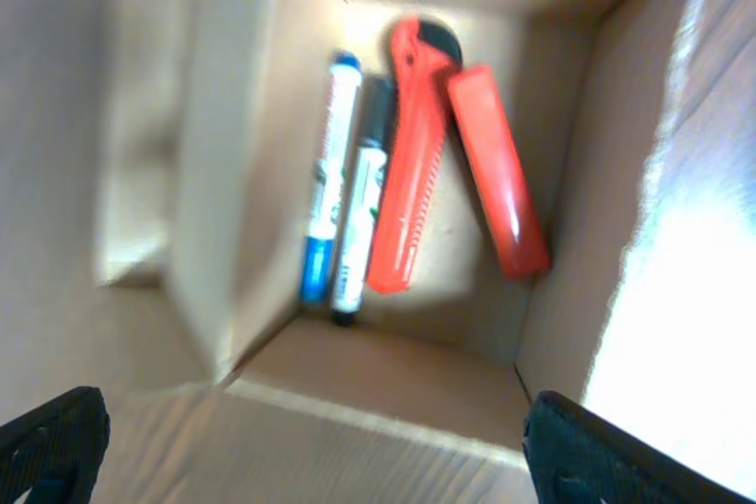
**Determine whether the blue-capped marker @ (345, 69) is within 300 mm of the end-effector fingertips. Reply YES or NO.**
YES.

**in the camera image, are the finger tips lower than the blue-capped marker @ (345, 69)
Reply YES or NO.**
YES.

